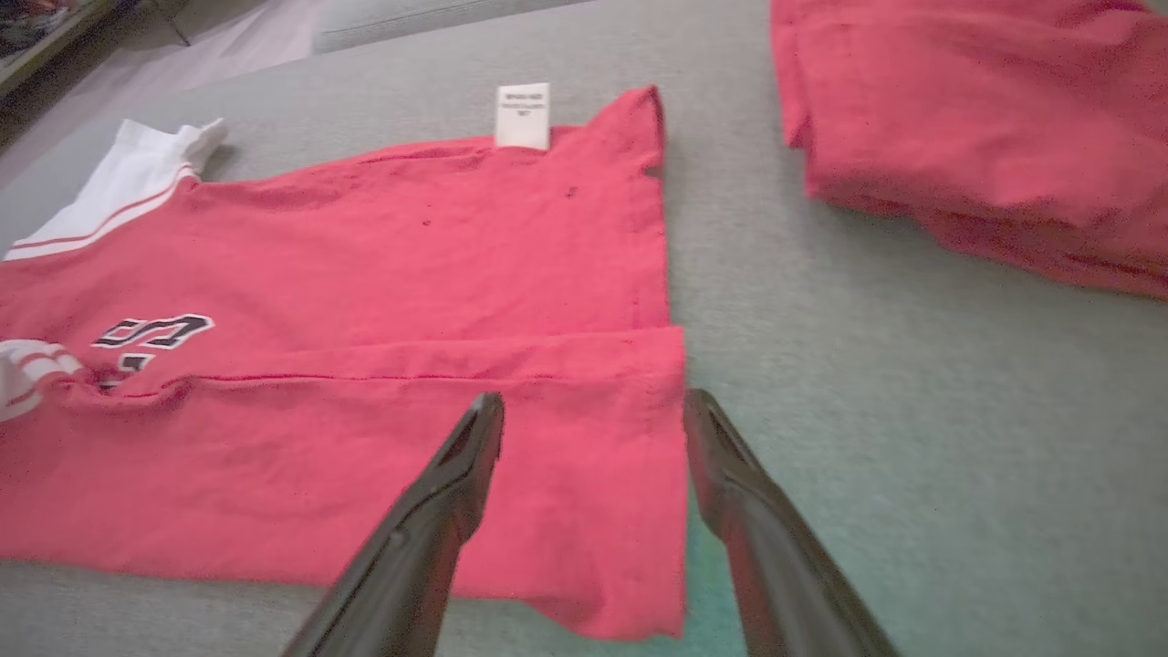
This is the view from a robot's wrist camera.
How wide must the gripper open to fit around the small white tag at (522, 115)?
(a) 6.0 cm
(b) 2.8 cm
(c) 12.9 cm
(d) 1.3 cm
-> b
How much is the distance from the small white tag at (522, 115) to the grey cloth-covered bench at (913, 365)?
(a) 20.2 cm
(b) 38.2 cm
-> a
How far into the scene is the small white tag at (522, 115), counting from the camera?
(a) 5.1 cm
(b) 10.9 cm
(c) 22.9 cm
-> c
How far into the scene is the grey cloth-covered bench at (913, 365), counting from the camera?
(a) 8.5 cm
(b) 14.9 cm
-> b
